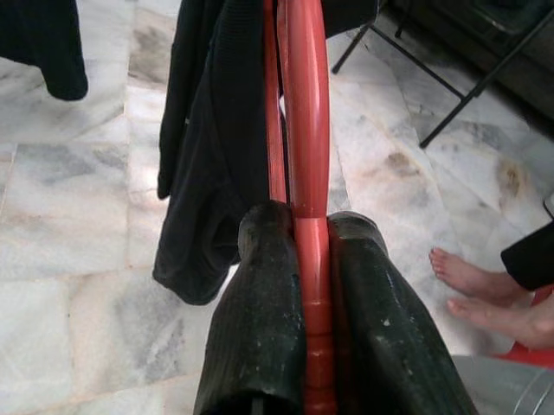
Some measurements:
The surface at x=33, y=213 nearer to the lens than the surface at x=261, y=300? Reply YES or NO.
NO

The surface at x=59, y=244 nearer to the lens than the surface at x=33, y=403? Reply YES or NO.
NO

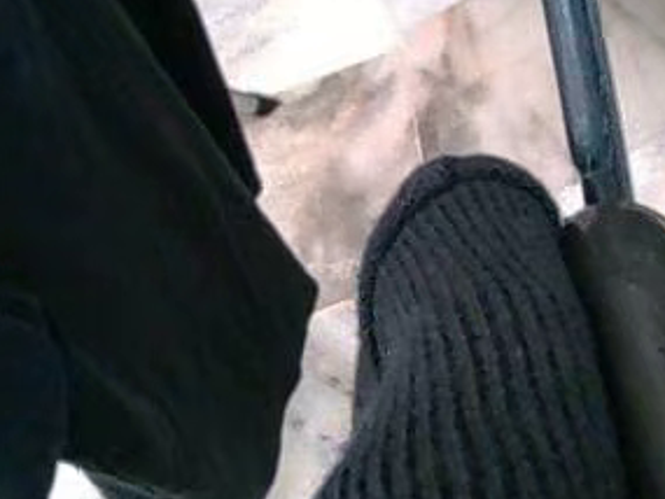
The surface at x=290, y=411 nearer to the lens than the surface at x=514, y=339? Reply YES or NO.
NO

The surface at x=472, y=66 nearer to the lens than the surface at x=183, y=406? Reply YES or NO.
NO

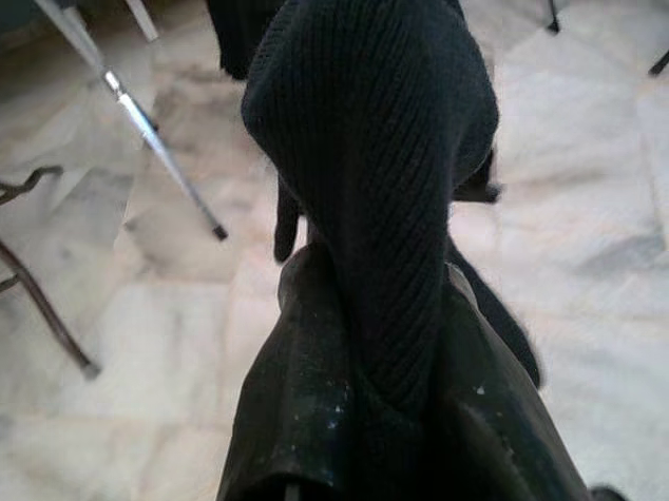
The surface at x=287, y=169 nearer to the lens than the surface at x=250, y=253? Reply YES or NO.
YES

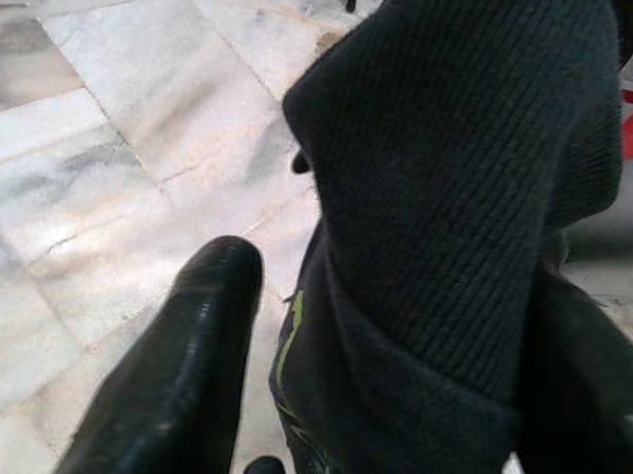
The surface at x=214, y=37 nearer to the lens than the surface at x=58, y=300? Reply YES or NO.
NO

